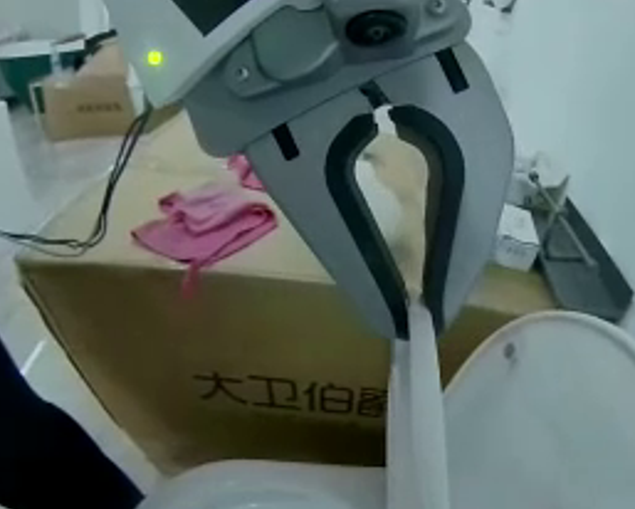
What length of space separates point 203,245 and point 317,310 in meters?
0.162

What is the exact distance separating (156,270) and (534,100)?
982mm

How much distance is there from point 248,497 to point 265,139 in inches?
20.51

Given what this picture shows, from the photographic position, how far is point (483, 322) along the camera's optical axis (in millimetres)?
439

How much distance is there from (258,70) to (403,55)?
5.0 cm

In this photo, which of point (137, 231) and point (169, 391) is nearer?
point (137, 231)

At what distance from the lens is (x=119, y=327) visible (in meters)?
0.530

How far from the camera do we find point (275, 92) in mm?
142

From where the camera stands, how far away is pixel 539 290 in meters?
0.458

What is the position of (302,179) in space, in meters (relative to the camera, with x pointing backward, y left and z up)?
(-0.152, 0.006, 0.029)

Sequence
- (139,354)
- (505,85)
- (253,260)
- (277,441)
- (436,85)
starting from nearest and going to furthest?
1. (436,85)
2. (253,260)
3. (139,354)
4. (277,441)
5. (505,85)

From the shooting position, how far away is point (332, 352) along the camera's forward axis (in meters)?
0.507

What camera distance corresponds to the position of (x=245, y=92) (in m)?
0.141

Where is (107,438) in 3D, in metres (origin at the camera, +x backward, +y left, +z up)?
(-0.944, 0.610, -0.450)

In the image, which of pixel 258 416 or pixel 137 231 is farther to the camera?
pixel 258 416

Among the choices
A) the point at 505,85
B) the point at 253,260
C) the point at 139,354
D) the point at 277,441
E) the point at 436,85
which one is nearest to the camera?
the point at 436,85

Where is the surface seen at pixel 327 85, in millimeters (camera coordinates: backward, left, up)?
(-139, -1, 60)

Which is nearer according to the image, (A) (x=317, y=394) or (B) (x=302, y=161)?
(B) (x=302, y=161)

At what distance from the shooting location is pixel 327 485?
1.590ft

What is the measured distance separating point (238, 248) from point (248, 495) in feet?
1.146

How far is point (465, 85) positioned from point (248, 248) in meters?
0.391

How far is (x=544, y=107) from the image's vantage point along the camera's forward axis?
0.847m

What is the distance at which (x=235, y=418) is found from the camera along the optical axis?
2.048 feet
